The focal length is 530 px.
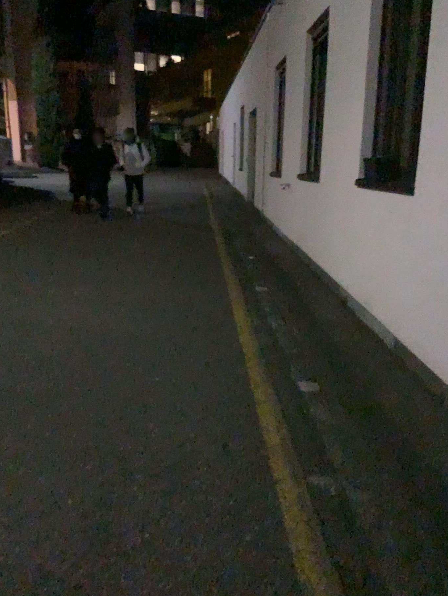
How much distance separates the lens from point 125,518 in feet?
6.76

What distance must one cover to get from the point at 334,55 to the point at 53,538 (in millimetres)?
4383

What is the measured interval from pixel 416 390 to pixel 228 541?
1.59m

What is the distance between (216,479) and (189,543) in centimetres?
41

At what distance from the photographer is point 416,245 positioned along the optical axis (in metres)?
3.11

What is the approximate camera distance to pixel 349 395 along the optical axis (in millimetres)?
3050

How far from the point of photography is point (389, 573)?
1.83 meters

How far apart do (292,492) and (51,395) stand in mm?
1487

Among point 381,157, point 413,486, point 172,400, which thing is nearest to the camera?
point 413,486

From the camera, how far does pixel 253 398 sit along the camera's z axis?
122 inches

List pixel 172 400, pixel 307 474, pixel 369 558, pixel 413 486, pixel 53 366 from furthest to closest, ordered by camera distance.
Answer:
1. pixel 53 366
2. pixel 172 400
3. pixel 307 474
4. pixel 413 486
5. pixel 369 558

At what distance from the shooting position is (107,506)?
2.12 metres

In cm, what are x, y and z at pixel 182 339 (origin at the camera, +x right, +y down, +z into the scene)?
(-32, 31, 400)

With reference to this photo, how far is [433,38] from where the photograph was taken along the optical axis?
284cm

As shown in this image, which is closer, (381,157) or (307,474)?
(307,474)

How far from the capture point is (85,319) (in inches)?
169

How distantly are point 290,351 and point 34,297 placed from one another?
8.00ft

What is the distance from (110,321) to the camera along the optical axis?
168 inches

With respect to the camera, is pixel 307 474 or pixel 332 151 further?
pixel 332 151

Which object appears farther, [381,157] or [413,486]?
[381,157]

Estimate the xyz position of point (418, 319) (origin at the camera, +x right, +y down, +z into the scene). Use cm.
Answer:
(114, 13, 309)

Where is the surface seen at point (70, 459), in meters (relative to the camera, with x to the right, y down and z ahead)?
(-0.69, 0.73, 2.41)

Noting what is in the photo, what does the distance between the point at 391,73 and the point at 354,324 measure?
79.6 inches
